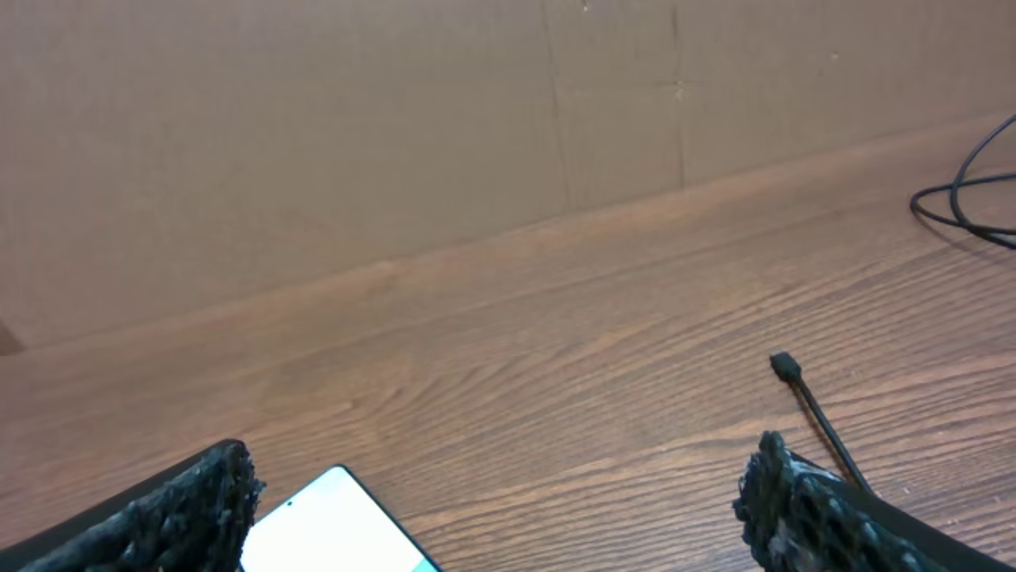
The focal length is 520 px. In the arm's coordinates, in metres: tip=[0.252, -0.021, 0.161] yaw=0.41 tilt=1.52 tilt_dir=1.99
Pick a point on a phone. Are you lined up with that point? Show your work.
Phone: pixel (329, 531)
Where the gripper would land if it went straight down: below the picture
Error right in the picture ≈ -0.134 m
Error up in the picture ≈ 0.121 m
Picture right, in the arm's axes = (cos(yaw), sin(yaw)) = (cos(0.41), sin(0.41)) = (0.917, 0.399)
Picture up, in the arm's axes = (-sin(yaw), cos(yaw)) = (-0.399, 0.917)
Move = error right × picture right + error up × picture up = -0.134 × (0.917, 0.399) + 0.121 × (-0.399, 0.917) = (-0.171, 0.057) m
New position = tip + move = (0.252, -0.021) + (-0.171, 0.057) = (0.081, 0.036) m
Length of the move = √((-0.171)² + 0.057²) = 0.180 m
Lined up (within 0.02 m)? 0.180 ≥ 0.02, so no
